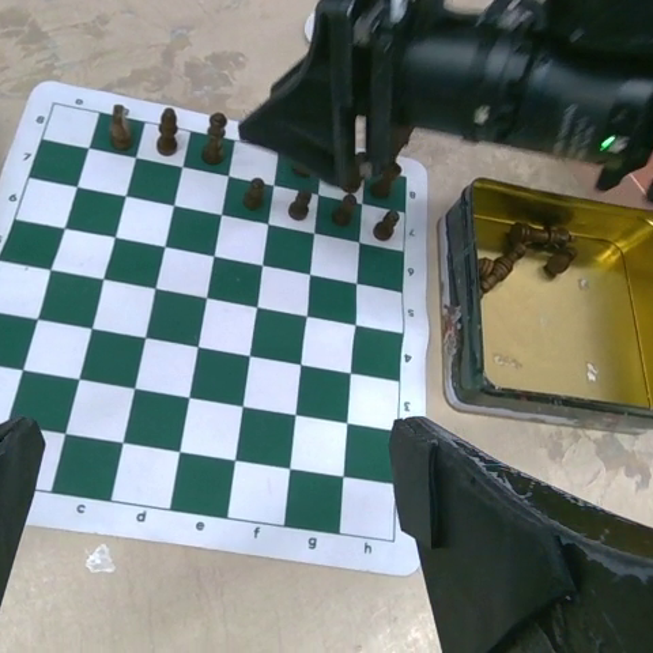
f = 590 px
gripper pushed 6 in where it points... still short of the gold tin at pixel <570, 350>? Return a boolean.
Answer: true
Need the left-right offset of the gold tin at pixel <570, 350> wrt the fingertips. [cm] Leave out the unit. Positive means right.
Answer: 25.9
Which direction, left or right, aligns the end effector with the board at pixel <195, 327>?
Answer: left
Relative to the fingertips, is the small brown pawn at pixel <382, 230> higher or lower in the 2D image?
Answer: higher
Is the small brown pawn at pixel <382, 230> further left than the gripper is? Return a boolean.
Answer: false
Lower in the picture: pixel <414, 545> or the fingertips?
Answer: pixel <414, 545>
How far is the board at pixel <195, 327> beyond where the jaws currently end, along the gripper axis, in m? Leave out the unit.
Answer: 0.201
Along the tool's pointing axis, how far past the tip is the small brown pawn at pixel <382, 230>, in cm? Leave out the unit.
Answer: 28.9
